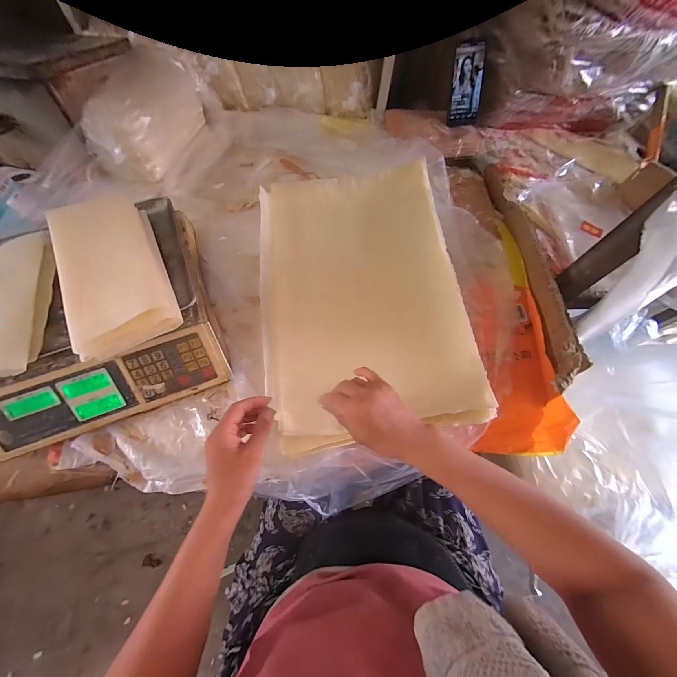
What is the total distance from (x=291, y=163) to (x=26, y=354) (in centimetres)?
60.3

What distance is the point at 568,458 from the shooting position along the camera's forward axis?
2.092ft

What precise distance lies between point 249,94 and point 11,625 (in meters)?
1.42

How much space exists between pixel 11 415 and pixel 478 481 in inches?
23.32

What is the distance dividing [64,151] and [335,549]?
0.84m

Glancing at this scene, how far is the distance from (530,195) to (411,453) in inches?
23.88

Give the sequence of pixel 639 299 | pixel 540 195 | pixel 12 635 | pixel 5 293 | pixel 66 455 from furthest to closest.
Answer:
pixel 12 635, pixel 540 195, pixel 66 455, pixel 5 293, pixel 639 299

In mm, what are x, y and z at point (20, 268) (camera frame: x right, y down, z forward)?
(-446, -99, 399)

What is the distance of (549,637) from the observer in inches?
7.47

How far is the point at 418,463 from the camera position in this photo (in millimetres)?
315

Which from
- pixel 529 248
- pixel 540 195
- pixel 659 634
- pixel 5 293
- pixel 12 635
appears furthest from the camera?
pixel 12 635

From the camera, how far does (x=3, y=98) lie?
555mm

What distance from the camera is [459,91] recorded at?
2.218 feet

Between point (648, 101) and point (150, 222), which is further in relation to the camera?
point (648, 101)

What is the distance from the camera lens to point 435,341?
0.48m

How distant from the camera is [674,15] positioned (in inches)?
21.30

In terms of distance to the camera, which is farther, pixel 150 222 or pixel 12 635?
pixel 12 635

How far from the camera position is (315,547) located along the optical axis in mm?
387

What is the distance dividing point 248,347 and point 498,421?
44.4 cm

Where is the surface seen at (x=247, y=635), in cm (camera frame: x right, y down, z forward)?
(-11.7, 38.0, 36.4)

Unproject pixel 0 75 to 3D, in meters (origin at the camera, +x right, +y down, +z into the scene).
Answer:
(-0.615, -0.480, 0.519)

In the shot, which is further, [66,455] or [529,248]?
[529,248]

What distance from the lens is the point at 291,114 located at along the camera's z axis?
0.76 m
